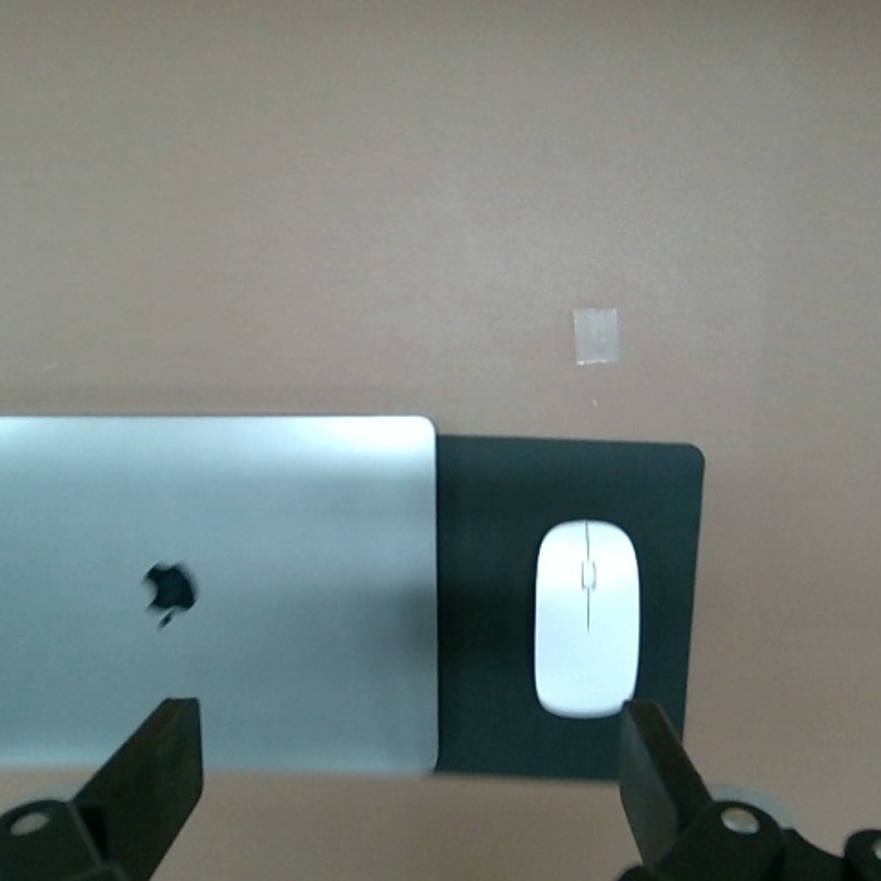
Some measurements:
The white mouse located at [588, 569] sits 24.7 centimetres from the gripper's fingertips.
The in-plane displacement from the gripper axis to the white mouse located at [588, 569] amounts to 8.3 centimetres right and 2.6 centimetres down.
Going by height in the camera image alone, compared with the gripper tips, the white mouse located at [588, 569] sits higher.
